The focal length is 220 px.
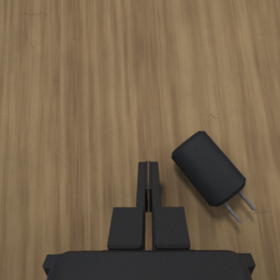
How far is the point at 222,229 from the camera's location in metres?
0.159

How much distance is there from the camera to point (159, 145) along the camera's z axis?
17.6 centimetres

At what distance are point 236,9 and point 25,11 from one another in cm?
19.5

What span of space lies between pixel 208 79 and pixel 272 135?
6.6cm

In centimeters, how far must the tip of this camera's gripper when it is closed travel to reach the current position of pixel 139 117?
4.9

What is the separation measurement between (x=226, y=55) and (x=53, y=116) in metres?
0.155

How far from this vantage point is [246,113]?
0.169 m

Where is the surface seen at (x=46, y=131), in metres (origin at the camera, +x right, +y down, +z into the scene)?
(-0.080, -0.007, 0.192)

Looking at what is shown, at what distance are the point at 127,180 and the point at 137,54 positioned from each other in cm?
10.8

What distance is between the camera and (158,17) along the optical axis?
0.638ft

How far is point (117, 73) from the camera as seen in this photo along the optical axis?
192 mm

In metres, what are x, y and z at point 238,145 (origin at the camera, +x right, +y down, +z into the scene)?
(0.075, 0.004, 0.167)

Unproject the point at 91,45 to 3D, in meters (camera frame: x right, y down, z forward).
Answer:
(-0.044, -0.085, 0.200)

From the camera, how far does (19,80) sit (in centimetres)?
20.5

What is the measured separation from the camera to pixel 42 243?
177 millimetres

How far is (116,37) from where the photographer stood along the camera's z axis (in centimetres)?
19.7

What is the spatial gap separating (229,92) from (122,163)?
0.102m

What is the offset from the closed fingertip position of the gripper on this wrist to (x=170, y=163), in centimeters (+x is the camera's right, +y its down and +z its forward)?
(1.8, -0.5, 1.6)

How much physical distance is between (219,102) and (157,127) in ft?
0.175

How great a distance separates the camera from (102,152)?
0.182 meters
